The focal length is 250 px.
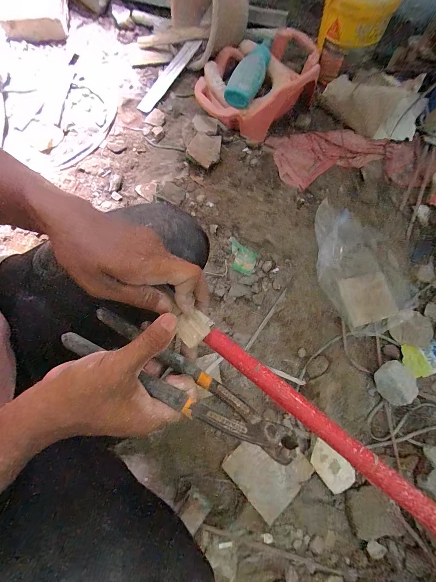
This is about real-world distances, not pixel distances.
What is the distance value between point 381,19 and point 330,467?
1061 millimetres

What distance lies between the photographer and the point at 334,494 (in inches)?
19.99

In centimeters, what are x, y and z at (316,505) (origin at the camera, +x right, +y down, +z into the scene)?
(19.6, 42.8, 50.8)

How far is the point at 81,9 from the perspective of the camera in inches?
37.36

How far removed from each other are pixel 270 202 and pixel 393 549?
778 mm

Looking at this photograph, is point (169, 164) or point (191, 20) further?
point (191, 20)

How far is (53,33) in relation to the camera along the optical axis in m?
0.902

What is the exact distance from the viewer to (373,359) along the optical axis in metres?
0.577

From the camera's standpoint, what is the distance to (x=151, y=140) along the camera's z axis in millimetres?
792

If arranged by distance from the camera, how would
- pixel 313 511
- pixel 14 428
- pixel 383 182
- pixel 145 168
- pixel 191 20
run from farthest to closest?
pixel 191 20 → pixel 145 168 → pixel 383 182 → pixel 313 511 → pixel 14 428

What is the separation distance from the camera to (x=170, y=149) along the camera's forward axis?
76.7 centimetres

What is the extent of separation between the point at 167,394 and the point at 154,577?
0.263 m

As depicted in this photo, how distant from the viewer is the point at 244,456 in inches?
21.62

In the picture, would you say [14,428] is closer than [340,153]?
Yes

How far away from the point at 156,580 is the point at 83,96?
3.883ft

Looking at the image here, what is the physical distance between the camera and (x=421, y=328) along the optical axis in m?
0.590

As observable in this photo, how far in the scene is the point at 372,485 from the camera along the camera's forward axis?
50.6 cm

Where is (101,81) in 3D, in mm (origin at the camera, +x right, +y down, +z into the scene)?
(-402, -719, 876)

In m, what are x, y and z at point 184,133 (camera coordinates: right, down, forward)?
(-0.103, -0.479, 0.774)

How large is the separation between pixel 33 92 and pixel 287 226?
0.944 m

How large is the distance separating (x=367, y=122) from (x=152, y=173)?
625mm

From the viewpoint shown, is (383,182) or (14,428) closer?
(14,428)

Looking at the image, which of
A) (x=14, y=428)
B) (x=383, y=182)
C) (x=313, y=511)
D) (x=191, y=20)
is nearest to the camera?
(x=14, y=428)
